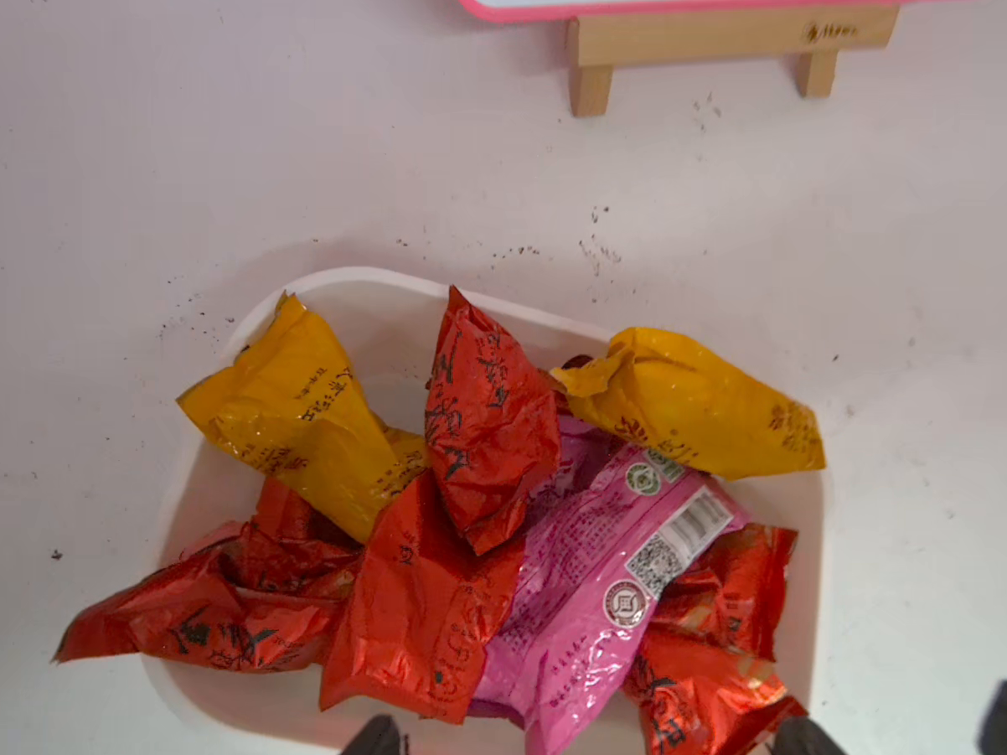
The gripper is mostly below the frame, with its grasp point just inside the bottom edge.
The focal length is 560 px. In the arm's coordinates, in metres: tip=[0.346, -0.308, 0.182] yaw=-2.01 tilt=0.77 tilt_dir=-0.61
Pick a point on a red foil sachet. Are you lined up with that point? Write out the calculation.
Red foil sachet: at (492, 431)
Going straight down, the gripper lands at: (534, 675)
Offset right in the picture ~ -0.019 m
Offset up in the picture ~ 0.077 m
Picture right, in the arm's axes = (cos(yaw), sin(yaw)) = (cos(-2.01), sin(-2.01)) = (-0.425, -0.905)
Picture up, in the arm's axes = (-sin(yaw), cos(yaw)) = (0.905, -0.425)
Move = offset right * picture right + offset up * picture up = -0.019 * (-0.425, -0.905) + 0.077 * (0.905, -0.425) = (0.078, -0.016) m
Target = tip + move = (0.346, -0.308) + (0.078, -0.016) = (0.424, -0.324) m
Length of the move = sqrt(0.078**2 + (-0.016)**2) = 0.080 m
Lined up (within 0.02 m)? 0.080 >= 0.02, so no
